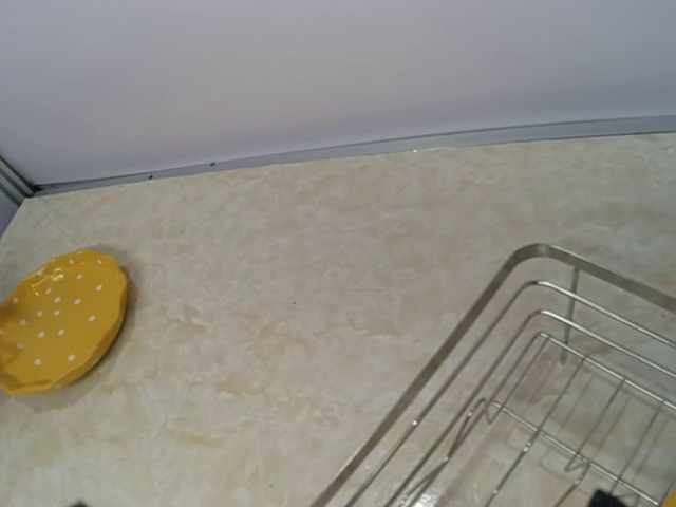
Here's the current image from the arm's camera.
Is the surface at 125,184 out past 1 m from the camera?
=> nope
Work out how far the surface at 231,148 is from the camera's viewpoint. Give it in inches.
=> Close to 26.8 in.
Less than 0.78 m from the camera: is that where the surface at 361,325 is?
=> yep
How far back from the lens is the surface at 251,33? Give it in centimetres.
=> Somewhere near 52.5 cm.
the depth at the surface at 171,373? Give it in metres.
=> It's roughly 0.499 m from the lens.
